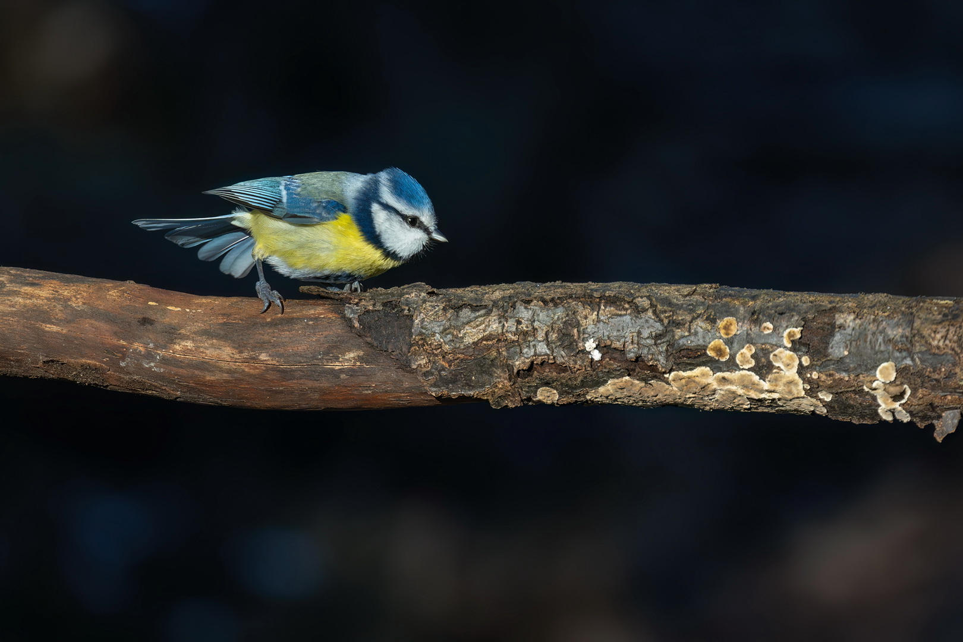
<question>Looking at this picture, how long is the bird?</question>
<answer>4.7 in.</answer>
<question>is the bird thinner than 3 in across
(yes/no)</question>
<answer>Yes.</answer>
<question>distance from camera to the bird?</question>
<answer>13.6 in.</answer>
